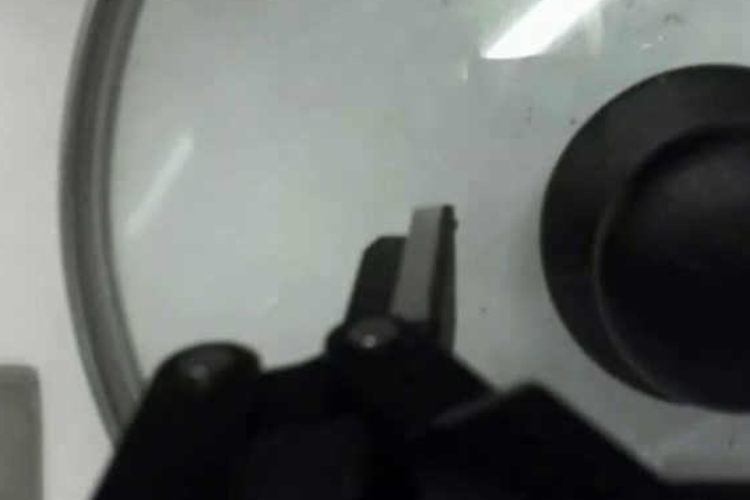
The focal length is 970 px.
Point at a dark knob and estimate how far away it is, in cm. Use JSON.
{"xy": [717, 242], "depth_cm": 16.1}
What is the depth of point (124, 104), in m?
0.206
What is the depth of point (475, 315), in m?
0.211
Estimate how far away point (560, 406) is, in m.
0.099
